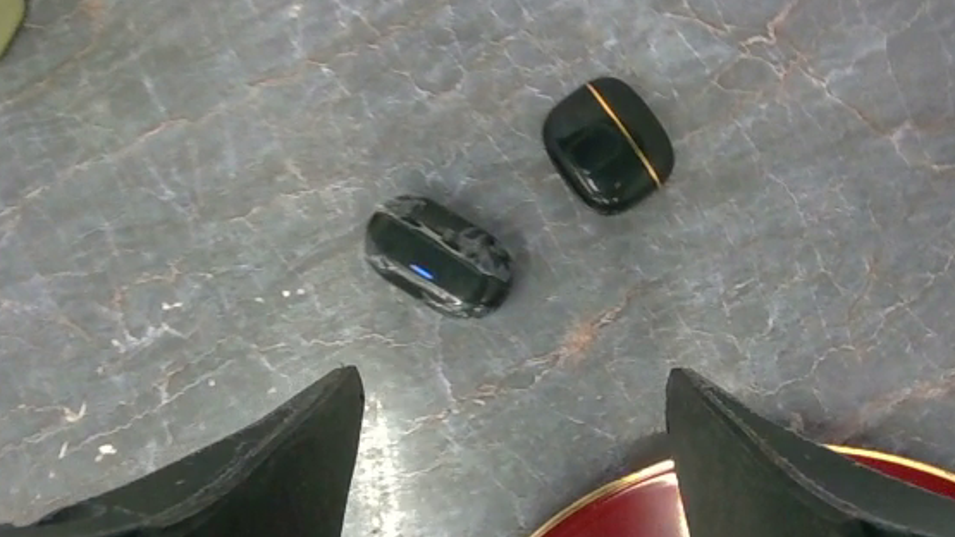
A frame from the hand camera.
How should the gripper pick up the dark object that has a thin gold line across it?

It should close gently on opposite sides of the object, as its glossy, rounded surface may slip.

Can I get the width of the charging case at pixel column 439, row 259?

37 mm

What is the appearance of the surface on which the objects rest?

It is a grey, marble-like surface with pale and rust-coloured veins.

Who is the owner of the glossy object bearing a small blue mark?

The photograph does not indicate who owns that object.

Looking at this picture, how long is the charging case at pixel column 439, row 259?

65 mm

